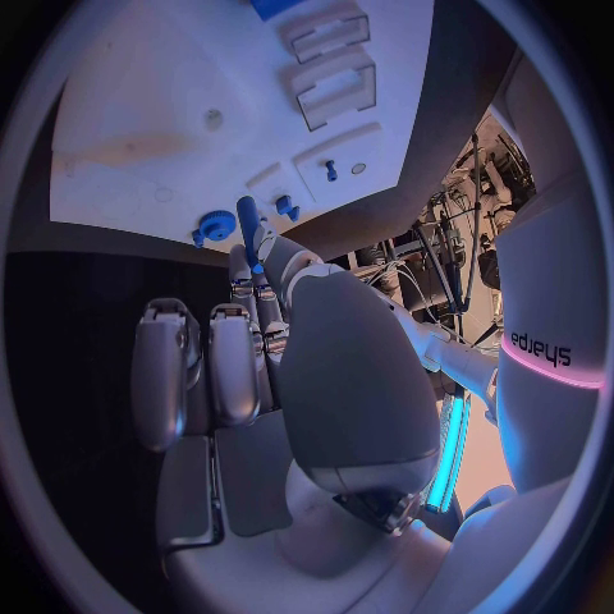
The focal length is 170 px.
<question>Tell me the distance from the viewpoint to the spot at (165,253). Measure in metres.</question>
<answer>Approximately 0.284 meters</answer>
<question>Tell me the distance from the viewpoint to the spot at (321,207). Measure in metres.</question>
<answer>Approximately 0.310 meters</answer>
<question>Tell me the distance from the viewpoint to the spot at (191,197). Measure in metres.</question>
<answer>Approximately 0.180 meters</answer>
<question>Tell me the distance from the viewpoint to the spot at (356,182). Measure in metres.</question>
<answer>Approximately 0.252 meters</answer>
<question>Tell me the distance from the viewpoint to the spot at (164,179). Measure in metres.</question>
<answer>Approximately 0.135 meters</answer>
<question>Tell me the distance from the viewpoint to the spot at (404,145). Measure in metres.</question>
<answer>Approximately 0.182 meters</answer>
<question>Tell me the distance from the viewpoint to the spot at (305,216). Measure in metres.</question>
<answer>Approximately 0.327 meters</answer>
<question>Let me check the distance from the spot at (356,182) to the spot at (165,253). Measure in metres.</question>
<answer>Approximately 0.381 meters</answer>
